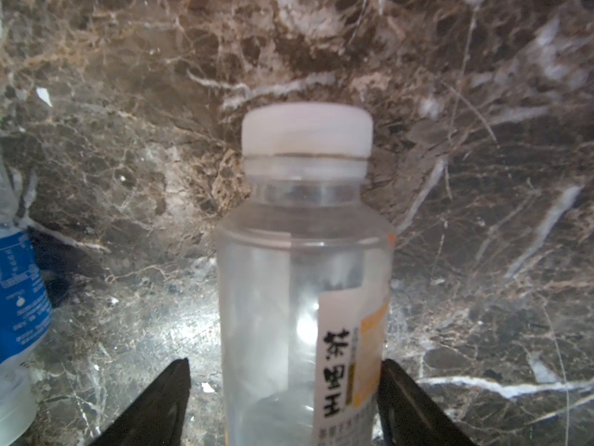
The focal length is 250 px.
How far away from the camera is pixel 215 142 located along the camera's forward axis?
0.360 feet

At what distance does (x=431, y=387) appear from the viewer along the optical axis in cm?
13.0

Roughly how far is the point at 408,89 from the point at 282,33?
2.14 inches

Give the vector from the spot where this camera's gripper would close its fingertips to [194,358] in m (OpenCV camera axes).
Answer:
(-0.051, 0.016, 0.039)

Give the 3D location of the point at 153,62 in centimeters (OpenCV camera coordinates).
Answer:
(-6.2, -6.3, 10.4)

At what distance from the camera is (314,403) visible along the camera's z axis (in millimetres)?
74

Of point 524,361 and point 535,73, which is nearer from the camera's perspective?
point 535,73

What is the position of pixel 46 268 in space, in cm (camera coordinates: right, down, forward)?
(-13.6, 2.3, 12.5)

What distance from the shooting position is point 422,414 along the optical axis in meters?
0.07

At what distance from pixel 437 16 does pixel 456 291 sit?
106 millimetres

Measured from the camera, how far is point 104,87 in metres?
0.11

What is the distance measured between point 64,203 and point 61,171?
1.5cm

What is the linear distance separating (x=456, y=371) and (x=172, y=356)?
149 millimetres

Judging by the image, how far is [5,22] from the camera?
0.10 m

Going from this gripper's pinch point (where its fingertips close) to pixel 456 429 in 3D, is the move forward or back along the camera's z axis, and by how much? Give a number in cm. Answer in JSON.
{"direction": "back", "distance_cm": 3.0}

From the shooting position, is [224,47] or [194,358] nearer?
[224,47]

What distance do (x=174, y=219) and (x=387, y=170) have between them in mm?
100

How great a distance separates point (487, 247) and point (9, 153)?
0.747 ft

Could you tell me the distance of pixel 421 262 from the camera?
11.8 centimetres

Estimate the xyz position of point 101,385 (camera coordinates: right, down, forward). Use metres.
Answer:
(-0.117, 0.090, 0.139)

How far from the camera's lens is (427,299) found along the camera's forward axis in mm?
121

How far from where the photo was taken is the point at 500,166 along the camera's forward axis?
0.356 feet

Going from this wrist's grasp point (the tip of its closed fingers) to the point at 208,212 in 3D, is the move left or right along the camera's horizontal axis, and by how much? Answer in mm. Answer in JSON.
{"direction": "left", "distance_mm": 36}

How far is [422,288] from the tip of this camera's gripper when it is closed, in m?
0.07
